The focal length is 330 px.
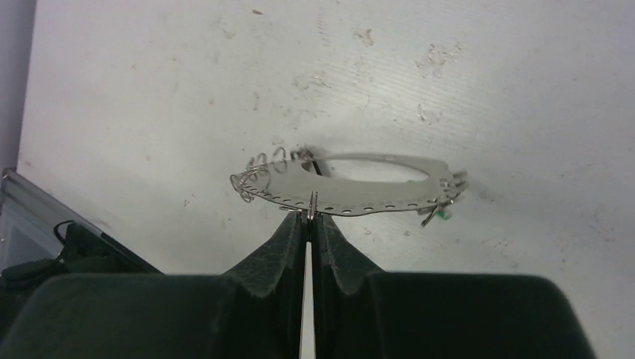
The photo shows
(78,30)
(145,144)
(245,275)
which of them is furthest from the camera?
(78,30)

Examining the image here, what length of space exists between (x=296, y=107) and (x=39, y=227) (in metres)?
0.507

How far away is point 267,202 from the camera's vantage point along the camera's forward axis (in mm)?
358

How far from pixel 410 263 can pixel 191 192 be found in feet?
0.879

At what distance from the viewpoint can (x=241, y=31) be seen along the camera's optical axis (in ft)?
1.156

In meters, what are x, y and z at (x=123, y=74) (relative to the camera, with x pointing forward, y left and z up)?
(0.428, 0.254, 0.139)

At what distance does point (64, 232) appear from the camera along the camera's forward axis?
0.504 meters

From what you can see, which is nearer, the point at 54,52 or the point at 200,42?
the point at 200,42

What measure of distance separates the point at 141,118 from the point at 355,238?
318mm

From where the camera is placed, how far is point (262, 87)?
0.348 metres

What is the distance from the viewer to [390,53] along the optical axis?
294mm

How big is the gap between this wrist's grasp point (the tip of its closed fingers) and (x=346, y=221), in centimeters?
17.9

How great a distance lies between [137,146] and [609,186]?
0.497 m

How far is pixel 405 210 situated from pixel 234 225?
0.647 ft

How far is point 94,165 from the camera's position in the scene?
18.45 inches

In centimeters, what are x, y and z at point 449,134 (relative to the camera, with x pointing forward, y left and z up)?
(28.1, -11.6, 3.8)

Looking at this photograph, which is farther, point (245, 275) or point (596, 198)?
point (596, 198)

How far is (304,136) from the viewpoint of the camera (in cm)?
33.4

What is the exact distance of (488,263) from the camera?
0.277 meters

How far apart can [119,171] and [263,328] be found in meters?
0.477

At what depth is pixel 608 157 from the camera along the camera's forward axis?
239mm

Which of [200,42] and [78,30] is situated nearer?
[200,42]

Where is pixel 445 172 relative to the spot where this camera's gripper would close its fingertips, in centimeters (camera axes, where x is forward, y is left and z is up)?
(13.5, -11.7, 2.4)

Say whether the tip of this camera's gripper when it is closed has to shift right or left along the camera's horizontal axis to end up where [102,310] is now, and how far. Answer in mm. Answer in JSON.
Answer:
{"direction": "left", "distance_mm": 18}

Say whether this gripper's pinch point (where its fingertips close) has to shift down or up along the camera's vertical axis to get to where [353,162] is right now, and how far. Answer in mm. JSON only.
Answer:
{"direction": "up", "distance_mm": 34}

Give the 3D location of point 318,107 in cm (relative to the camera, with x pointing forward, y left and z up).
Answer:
(32.5, -0.4, 7.2)

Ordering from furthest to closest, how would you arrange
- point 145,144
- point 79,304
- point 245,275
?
point 145,144
point 245,275
point 79,304
